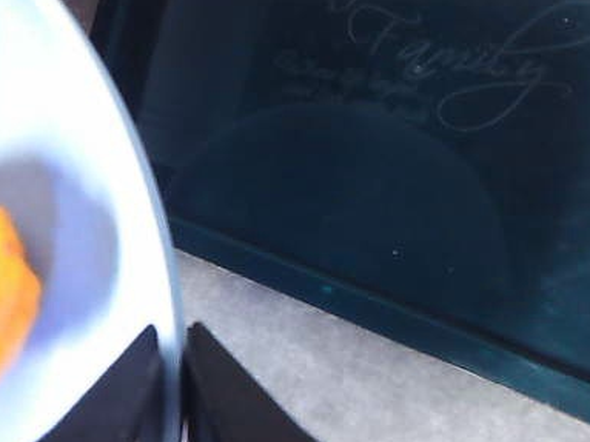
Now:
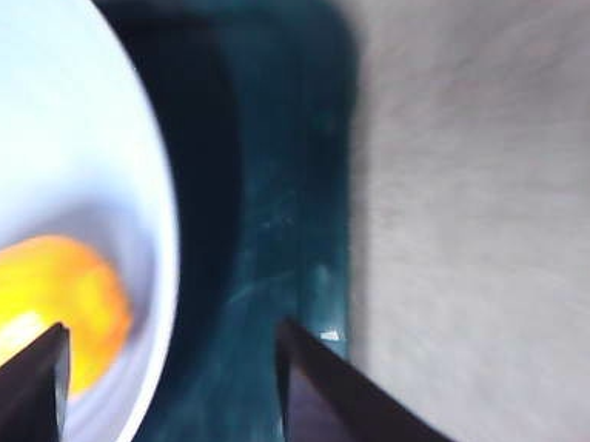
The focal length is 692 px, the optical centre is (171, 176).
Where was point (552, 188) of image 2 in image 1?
out of view
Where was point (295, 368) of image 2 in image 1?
on the gripper
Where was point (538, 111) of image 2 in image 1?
out of view
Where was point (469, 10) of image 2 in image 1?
out of view
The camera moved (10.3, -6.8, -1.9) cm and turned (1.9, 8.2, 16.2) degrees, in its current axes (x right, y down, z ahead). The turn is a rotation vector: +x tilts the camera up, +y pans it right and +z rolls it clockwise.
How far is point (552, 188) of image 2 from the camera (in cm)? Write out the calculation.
Same point in image 1: out of view, so can't triangulate
Depth ≈ 16.4 cm
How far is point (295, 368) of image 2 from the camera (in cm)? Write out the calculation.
Same point in image 1: it moves with the camera, so can't triangulate
Depth ≈ 10.3 cm
